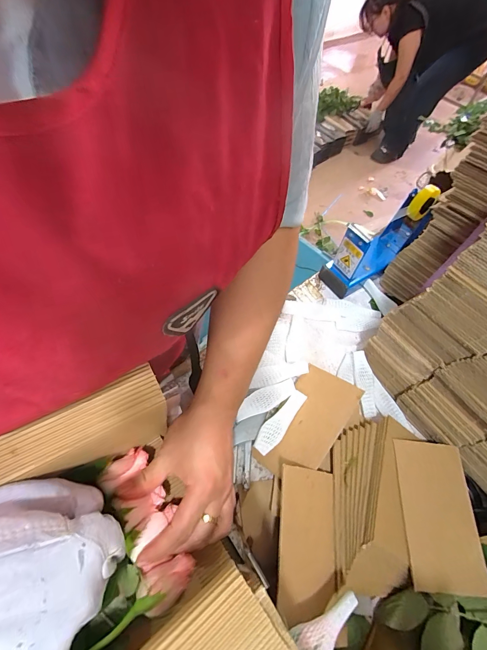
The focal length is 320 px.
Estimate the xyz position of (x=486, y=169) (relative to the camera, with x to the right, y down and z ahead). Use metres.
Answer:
(0.268, -0.172, 0.347)

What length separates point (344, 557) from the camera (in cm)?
30.4

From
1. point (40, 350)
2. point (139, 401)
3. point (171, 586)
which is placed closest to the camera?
point (40, 350)

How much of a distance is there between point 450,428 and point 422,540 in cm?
12.4

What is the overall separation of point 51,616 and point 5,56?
234 mm

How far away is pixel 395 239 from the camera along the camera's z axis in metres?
0.56

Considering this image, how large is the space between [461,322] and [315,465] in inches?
8.12

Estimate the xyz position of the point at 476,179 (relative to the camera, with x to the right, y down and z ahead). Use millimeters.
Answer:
(267, -166, 360)

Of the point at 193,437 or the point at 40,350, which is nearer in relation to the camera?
the point at 40,350

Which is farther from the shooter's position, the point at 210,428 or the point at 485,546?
the point at 485,546

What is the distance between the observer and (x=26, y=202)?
0.327 ft

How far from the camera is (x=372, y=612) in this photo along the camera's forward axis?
312mm

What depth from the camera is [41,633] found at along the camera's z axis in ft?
0.48

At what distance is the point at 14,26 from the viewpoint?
4.14 inches

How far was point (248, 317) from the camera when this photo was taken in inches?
11.70

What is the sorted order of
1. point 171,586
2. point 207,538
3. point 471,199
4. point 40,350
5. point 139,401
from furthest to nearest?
point 471,199 > point 207,538 > point 171,586 > point 139,401 > point 40,350

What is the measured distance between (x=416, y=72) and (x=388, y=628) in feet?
9.30

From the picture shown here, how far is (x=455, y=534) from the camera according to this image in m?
0.32

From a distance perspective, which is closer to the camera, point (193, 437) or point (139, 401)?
point (139, 401)

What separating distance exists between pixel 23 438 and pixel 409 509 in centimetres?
36.1

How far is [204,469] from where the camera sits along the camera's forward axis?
0.874 feet

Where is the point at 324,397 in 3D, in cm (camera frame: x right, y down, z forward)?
(9.9, 8.8, 38.6)

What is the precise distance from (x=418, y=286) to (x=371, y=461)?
278mm
